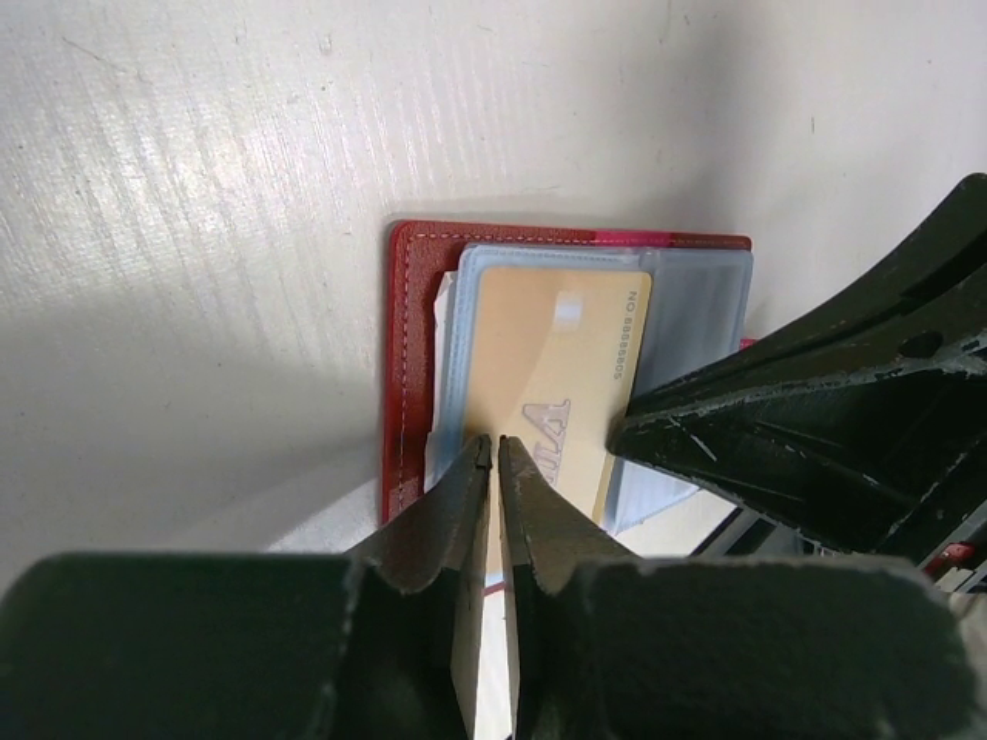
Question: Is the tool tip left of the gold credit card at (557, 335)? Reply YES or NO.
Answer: YES

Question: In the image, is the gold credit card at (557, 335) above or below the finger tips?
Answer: above

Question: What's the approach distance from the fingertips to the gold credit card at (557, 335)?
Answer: about 1.0 in

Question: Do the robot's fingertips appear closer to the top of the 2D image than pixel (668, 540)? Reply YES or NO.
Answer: YES

